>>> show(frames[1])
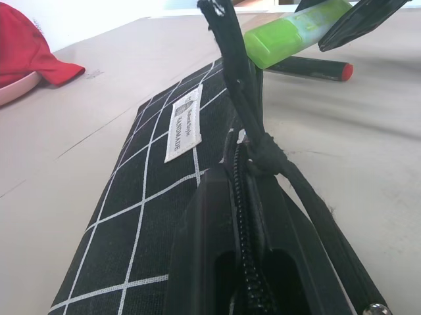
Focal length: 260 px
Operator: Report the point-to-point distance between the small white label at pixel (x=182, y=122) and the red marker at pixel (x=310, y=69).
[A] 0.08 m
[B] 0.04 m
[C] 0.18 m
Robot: [C]
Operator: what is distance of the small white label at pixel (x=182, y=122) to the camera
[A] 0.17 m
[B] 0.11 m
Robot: [A]
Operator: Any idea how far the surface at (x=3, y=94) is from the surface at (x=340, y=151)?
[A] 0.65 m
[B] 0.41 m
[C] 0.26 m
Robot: [B]
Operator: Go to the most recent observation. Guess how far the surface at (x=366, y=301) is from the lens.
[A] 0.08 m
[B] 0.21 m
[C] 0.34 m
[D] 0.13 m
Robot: [A]
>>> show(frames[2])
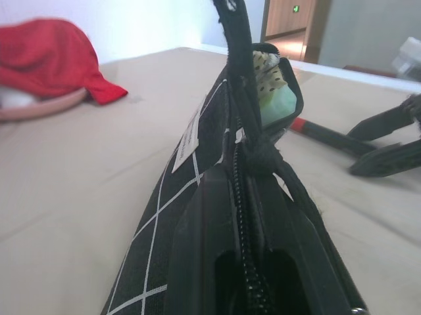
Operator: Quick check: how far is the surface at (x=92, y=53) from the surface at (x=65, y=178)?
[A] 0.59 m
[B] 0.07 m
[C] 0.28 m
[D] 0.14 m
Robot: [C]
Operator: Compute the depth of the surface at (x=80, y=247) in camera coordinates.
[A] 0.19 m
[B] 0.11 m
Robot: [A]
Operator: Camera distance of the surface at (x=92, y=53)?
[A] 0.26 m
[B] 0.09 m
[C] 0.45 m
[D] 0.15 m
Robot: [C]
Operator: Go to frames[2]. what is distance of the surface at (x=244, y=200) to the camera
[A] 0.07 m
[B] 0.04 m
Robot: [A]
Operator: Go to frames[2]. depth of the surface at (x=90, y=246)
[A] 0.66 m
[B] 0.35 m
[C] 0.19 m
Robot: [C]
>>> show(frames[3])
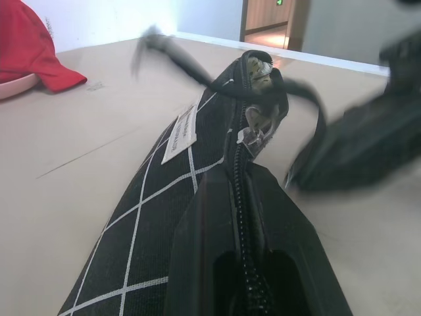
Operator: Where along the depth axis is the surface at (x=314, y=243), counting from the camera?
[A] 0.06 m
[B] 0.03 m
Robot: [A]
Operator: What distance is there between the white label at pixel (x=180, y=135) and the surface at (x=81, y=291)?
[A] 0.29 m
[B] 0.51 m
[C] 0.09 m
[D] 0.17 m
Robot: [C]
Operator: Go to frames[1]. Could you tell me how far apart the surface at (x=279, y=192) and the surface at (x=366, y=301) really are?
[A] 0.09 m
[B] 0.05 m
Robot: [B]
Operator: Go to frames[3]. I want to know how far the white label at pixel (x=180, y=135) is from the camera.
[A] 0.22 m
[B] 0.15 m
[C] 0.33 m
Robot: [B]
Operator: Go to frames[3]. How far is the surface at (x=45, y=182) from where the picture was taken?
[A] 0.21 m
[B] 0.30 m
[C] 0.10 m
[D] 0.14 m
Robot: [A]
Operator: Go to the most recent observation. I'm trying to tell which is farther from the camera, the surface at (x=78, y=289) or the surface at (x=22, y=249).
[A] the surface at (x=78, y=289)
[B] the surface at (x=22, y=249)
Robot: [B]
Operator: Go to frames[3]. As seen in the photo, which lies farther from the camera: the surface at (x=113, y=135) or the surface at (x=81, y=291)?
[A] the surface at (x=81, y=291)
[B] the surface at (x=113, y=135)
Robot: [B]
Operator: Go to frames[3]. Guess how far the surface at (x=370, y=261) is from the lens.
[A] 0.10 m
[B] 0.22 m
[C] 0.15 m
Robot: [C]
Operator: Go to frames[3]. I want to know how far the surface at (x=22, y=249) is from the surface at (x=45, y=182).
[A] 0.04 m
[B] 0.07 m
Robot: [B]
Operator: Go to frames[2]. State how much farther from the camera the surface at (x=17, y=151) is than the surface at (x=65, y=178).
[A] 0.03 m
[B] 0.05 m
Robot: [B]
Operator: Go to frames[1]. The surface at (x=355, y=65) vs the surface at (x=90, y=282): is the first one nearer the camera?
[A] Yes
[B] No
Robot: [B]
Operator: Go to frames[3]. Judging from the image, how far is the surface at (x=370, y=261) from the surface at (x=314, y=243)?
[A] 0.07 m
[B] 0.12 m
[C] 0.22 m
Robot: [B]
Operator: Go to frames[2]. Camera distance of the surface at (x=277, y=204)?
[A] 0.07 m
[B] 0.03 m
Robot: [A]
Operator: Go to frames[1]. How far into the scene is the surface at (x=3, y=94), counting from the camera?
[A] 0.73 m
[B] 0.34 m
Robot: [B]
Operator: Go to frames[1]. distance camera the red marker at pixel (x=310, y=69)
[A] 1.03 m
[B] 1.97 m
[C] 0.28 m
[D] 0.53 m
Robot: [C]
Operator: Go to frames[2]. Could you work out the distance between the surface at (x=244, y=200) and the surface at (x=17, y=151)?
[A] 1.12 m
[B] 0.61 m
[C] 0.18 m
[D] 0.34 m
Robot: [D]
